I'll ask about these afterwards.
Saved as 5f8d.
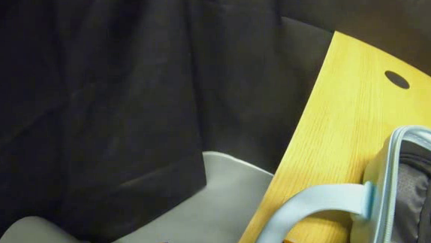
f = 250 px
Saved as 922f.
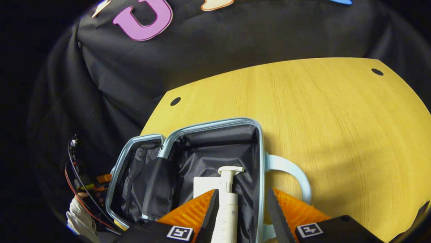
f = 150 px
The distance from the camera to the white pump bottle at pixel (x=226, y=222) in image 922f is 6.7 inches.
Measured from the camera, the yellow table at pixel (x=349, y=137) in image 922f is 7.8 inches away.
